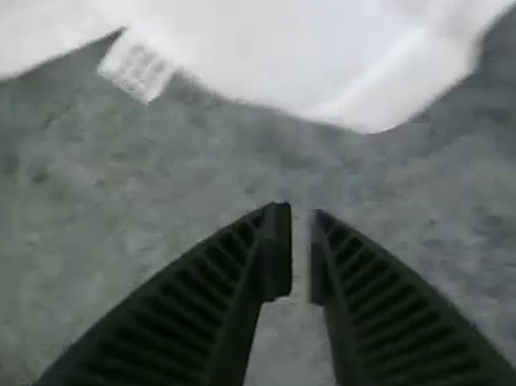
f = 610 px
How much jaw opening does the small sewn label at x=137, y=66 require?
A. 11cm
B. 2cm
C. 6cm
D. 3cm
B
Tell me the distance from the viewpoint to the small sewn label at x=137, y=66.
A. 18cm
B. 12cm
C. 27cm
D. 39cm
A
